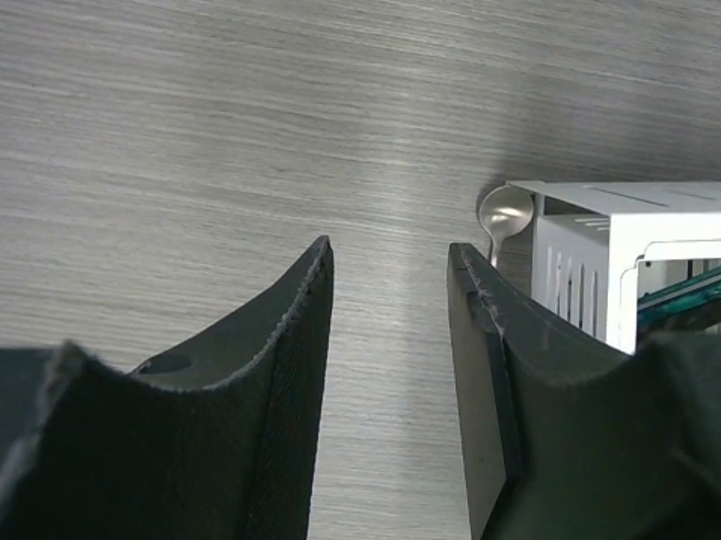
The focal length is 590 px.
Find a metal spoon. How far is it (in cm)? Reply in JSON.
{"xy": [506, 210], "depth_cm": 32.8}
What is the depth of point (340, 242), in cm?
32.3
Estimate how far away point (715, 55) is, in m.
0.342
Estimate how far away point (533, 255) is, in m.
0.334
